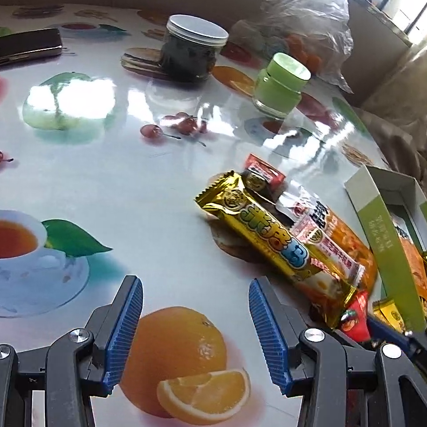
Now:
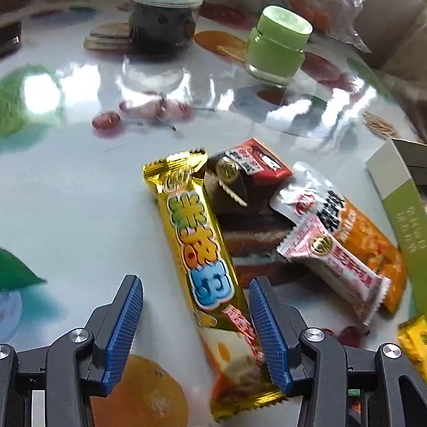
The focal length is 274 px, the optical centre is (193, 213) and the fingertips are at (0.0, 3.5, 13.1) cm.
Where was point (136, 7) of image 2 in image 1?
[170, 39]
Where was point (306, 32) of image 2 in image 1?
[305, 78]
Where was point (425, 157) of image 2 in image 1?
[393, 181]
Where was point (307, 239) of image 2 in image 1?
[304, 232]
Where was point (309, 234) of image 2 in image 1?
[305, 228]
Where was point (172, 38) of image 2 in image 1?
[197, 70]
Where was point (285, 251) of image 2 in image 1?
[289, 239]
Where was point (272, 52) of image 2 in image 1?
[276, 91]
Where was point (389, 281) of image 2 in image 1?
[364, 268]
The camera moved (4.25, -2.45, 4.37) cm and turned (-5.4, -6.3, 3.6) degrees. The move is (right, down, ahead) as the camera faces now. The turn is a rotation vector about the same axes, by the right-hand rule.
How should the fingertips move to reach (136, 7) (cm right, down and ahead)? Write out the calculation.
In image 1: (170, 39)
Lens distortion: too large to triangulate
Depth ≈ 19.1 cm
Right of the camera ≈ -5.1 cm
Down from the camera ≈ -18.7 cm
Offset = (right, down, depth) − fingertips = (-5.1, -18.7, 19.1) − (0.0, 3.5, 13.1) = (-5.1, -22.2, 6.0) cm
Would closing now pinch that exact spot? no
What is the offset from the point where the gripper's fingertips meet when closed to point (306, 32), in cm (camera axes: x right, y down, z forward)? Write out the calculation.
In image 1: (305, 78)
Lens distortion: too large to triangulate
Depth ≈ 18.3 cm
Right of the camera ≈ 9.7 cm
Down from the camera ≈ -15.7 cm
Offset = (right, down, depth) − fingertips = (9.7, -15.7, 18.3) − (0.0, 3.5, 13.1) = (9.7, -19.2, 5.2) cm
Would closing now pinch that exact spot? no
